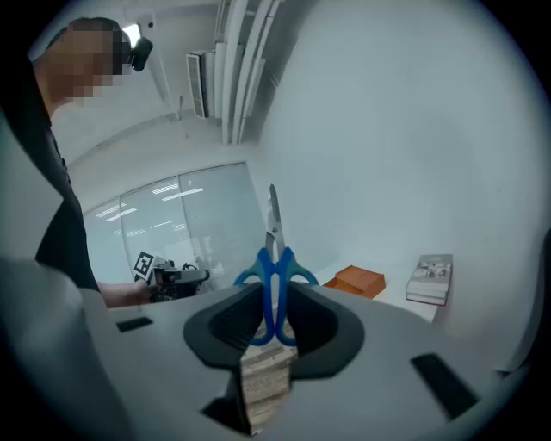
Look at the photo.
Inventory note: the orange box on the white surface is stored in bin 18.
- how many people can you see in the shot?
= Just one
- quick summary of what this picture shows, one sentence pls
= A fisheye view of a gripper holding blue-handled scissors in a white room, with an orange box and a thick book-like item on a white surface at right and a person at left.
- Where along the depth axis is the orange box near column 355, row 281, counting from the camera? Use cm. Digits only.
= 54.7
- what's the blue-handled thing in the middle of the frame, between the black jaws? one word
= Scissors
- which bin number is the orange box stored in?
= The orange box is stored in bin 18.
